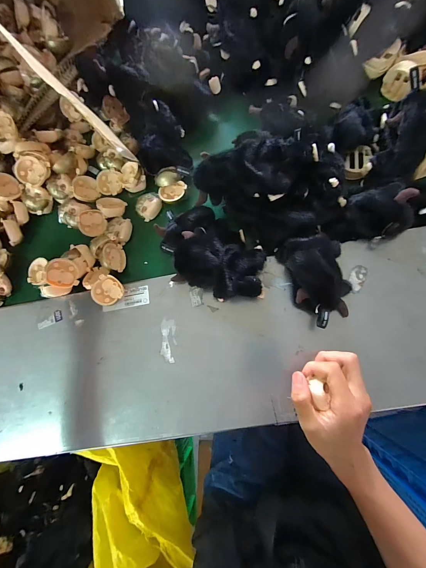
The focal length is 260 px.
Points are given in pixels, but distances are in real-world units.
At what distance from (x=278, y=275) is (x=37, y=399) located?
1.417ft

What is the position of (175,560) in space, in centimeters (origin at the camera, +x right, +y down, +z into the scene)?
(-6.6, 48.7, 46.5)

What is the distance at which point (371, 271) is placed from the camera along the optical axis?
392mm

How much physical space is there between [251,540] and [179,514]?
165mm

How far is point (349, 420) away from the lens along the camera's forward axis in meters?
0.279

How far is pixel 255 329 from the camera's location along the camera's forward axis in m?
0.388

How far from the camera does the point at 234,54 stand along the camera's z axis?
18.38 inches

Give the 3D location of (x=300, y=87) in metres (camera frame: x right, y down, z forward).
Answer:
(0.151, -0.340, 0.451)

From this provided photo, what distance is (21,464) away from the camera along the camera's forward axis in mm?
687

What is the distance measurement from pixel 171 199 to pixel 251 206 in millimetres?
151

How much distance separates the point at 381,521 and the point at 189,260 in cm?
39.4

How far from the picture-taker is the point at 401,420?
2.635ft

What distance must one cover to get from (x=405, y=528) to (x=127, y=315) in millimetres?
440

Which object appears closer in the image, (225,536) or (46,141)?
(225,536)

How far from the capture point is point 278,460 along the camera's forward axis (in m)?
0.430

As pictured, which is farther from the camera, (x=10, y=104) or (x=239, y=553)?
(x=10, y=104)

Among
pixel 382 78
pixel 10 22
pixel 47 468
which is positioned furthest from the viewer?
pixel 47 468

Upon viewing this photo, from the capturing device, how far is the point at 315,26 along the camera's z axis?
1.354ft

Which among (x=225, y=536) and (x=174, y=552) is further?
(x=174, y=552)

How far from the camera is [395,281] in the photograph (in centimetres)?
38.0

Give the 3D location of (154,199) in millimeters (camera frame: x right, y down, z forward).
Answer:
(-108, -155, 476)

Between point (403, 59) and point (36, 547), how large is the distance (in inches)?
47.51

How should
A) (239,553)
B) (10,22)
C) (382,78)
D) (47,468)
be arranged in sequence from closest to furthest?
(239,553) < (382,78) < (10,22) < (47,468)
